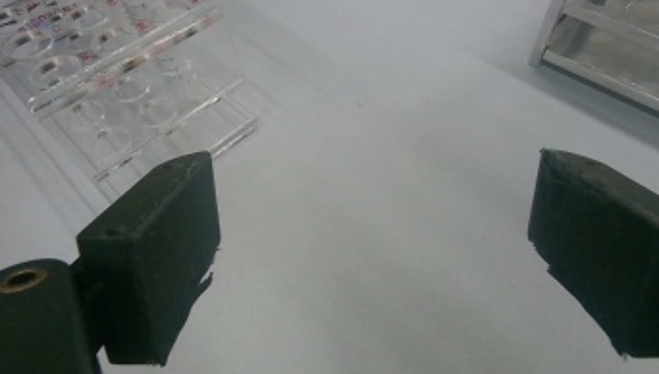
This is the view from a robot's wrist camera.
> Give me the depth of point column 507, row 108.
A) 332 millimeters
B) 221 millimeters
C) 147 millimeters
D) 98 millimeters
B
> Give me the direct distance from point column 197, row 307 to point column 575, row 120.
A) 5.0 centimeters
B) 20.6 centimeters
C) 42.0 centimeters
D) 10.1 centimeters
B
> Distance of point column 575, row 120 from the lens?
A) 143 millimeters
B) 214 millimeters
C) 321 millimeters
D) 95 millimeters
B
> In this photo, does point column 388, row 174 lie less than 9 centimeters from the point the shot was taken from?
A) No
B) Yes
A
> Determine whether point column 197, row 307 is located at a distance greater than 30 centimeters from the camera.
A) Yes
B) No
B
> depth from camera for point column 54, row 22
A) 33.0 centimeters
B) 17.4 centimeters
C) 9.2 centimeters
B
